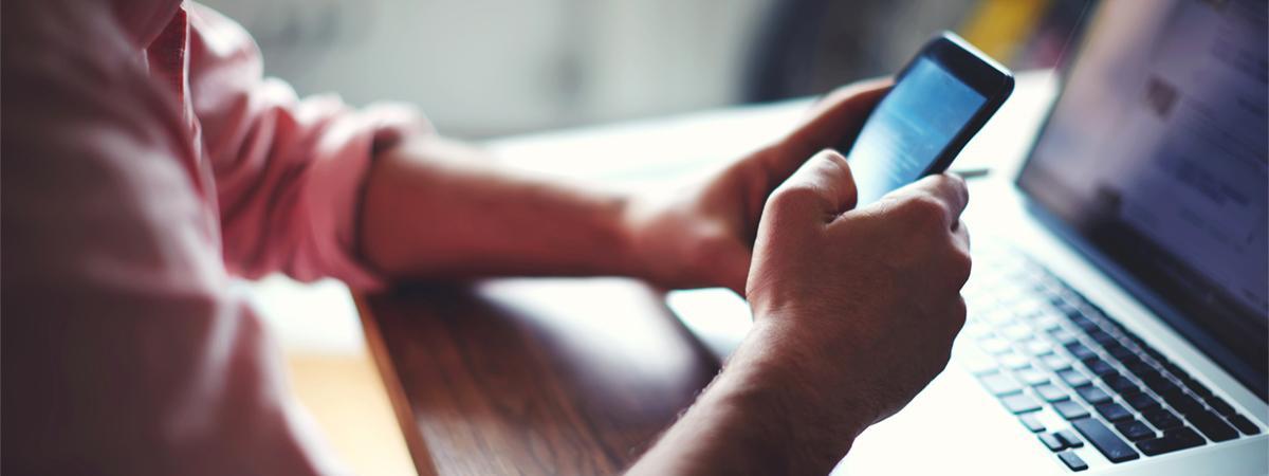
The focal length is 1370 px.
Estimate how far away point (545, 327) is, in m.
0.644
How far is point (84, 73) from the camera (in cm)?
44.1
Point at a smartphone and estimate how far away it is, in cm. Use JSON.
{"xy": [926, 115], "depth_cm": 59.1}
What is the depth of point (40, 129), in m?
0.428
